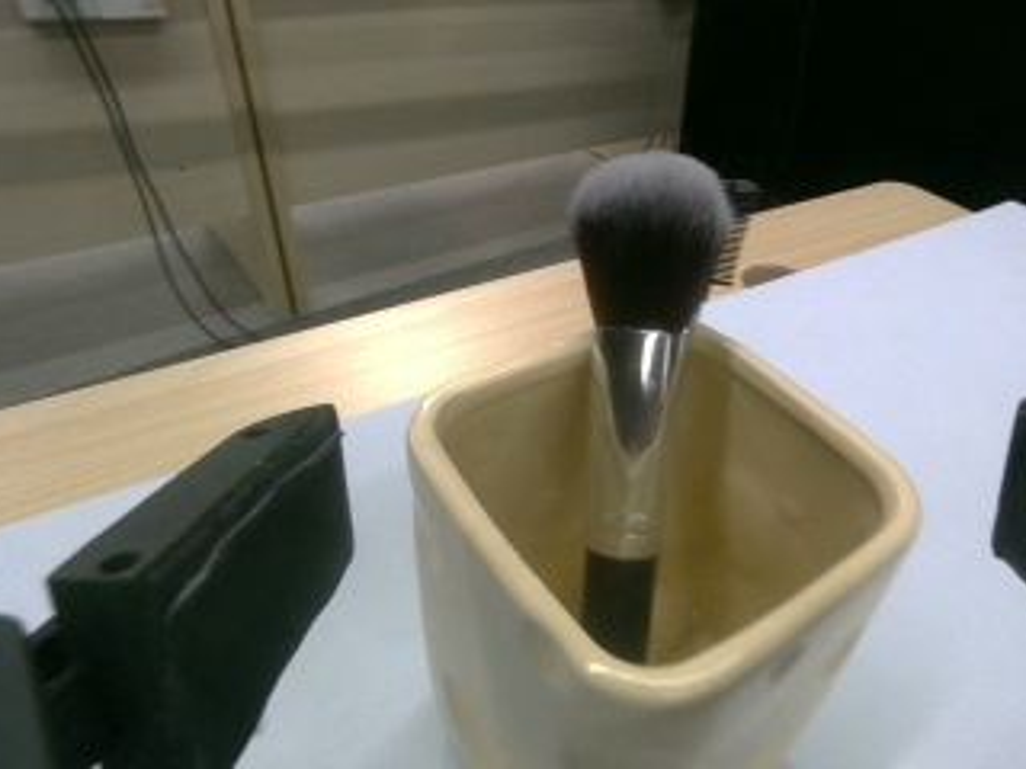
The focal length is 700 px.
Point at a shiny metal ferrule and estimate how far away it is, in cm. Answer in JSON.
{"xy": [639, 357], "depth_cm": 14.7}
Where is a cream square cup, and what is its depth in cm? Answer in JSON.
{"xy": [793, 514], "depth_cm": 16.4}
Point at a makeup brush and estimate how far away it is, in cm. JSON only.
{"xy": [652, 216], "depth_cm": 13.9}
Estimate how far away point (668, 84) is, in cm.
174.3
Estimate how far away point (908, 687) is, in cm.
21.9
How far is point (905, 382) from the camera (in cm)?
34.7
